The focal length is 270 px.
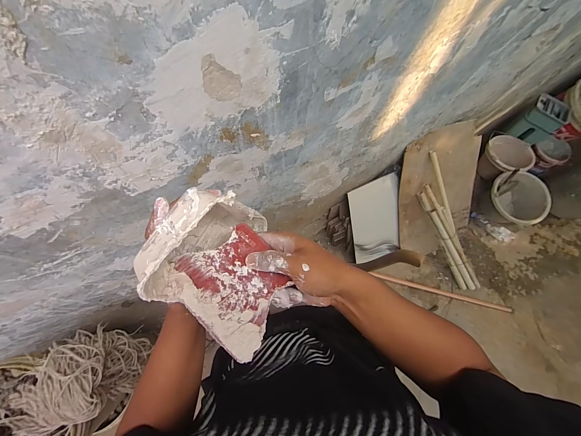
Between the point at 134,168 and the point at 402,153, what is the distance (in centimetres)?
100.8

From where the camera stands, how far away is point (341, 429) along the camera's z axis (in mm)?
246

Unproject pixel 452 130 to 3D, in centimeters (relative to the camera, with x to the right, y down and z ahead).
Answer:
(69.7, -37.6, 116.9)

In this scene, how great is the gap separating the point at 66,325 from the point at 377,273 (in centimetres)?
133.3

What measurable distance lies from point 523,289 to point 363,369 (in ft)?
5.913

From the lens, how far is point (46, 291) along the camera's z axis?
0.608 m

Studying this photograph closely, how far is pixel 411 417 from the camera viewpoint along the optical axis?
0.810 ft

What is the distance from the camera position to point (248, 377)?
0.355 m

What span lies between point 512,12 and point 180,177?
82.1 cm

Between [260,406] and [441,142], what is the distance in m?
1.250

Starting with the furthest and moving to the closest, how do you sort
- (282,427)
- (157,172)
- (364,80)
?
(364,80) > (157,172) > (282,427)

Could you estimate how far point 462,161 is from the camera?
4.281ft

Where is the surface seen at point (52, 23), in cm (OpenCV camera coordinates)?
(-20.1, -16.5, 23.0)

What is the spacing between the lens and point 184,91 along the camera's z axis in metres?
0.351

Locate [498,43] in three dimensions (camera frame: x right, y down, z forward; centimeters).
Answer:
(55.2, -46.4, 72.2)

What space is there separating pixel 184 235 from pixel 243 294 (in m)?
0.089

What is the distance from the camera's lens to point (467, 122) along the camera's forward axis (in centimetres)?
116.3

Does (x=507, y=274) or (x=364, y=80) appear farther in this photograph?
(x=507, y=274)

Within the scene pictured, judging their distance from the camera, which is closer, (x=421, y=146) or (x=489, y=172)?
(x=421, y=146)

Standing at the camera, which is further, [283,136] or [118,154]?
[283,136]

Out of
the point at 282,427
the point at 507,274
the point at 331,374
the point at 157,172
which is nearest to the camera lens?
the point at 282,427

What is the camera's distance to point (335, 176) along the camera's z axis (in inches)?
37.19

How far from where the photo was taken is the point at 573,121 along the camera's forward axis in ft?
5.090
